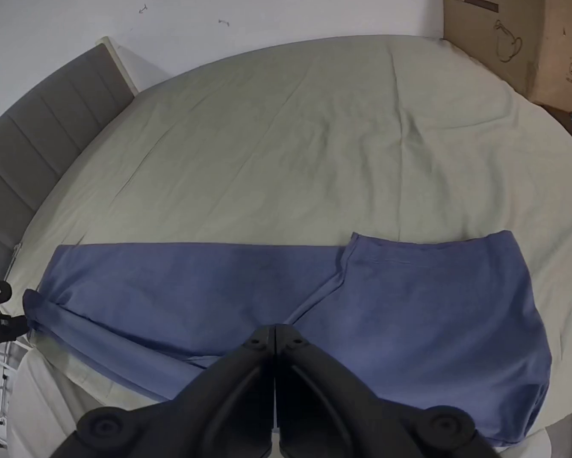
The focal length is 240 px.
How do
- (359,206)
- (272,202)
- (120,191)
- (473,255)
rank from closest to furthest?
(473,255) → (359,206) → (272,202) → (120,191)

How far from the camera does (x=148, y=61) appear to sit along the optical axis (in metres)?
0.88

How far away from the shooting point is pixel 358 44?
65.4cm

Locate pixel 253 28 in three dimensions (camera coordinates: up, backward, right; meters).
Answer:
(0.835, -0.777, -0.123)

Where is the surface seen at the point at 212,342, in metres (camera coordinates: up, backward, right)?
(-0.101, -0.195, -0.065)

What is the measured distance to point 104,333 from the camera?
0.21 metres

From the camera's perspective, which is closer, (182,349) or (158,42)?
(182,349)

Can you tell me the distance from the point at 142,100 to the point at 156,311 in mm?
1004

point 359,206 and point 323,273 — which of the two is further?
point 359,206

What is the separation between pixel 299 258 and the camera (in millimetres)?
233

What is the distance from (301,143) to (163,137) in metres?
0.34

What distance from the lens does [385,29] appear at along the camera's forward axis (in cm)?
72.2

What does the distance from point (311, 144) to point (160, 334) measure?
1.033ft

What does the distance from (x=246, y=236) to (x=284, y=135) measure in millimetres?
194

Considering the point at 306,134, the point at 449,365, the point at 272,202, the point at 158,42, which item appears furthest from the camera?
the point at 158,42

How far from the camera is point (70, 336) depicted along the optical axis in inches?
8.45

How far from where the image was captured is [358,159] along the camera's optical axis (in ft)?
1.00

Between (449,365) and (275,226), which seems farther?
(275,226)

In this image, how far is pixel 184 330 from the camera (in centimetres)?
20.7

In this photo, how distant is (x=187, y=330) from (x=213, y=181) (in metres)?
0.21

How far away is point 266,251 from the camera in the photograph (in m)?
0.25

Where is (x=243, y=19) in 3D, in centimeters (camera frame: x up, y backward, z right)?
(86.2, -74.6, -16.3)

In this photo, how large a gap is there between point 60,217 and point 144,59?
0.92 meters
